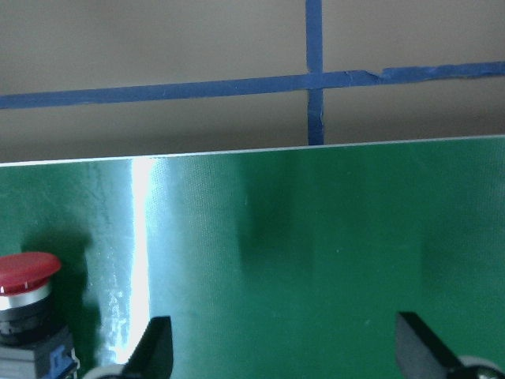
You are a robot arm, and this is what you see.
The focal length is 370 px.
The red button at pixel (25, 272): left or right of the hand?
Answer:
Left
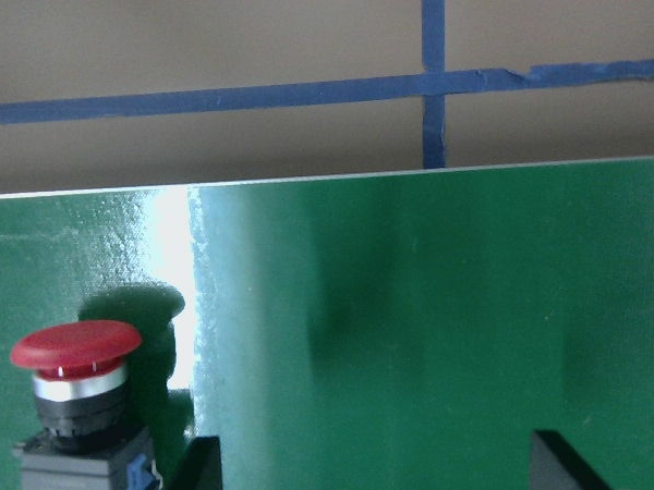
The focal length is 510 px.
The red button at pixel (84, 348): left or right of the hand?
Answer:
Left
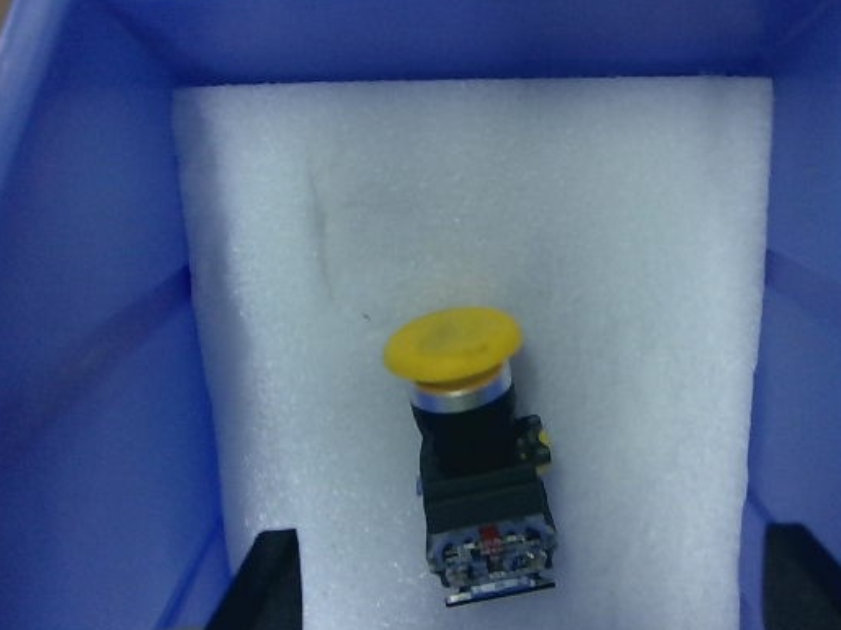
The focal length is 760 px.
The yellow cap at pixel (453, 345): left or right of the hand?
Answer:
Left
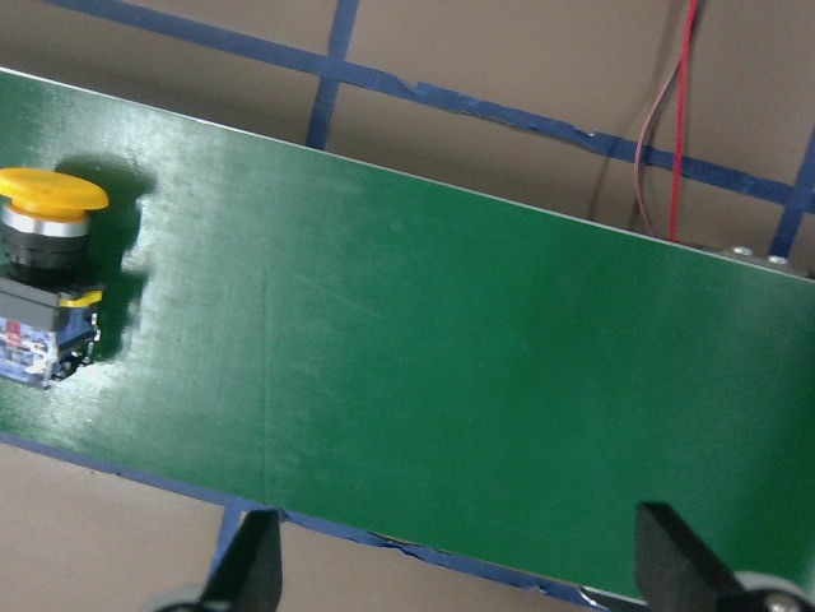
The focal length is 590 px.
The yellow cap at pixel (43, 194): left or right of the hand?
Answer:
Left
